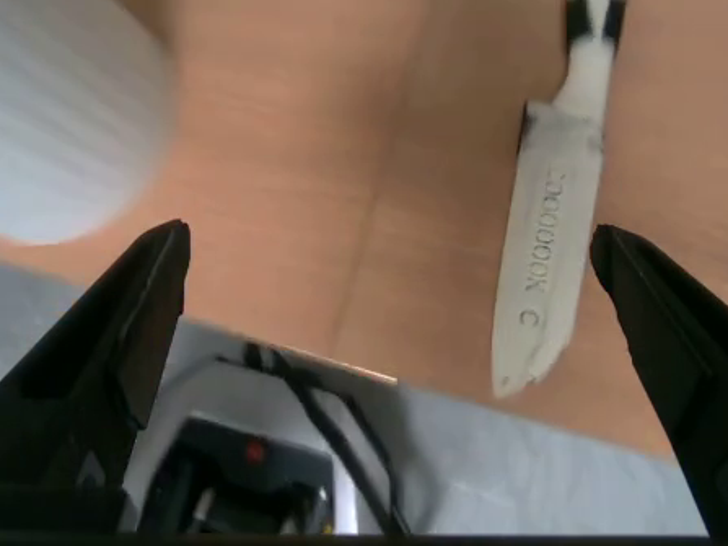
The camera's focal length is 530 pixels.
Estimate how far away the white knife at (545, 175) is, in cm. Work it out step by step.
Real size ≈ 4.6 cm
Opposite edges: (517, 171), (598, 183)
Size in the image = √((598 - 517)² + (183 - 171)²) = 82 px
Depth = focal length × real size / size in the image = 530 × 4.6 / 82 = 29.7 cm
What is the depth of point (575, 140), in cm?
30.1
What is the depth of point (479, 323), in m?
0.300
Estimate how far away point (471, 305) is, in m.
0.303
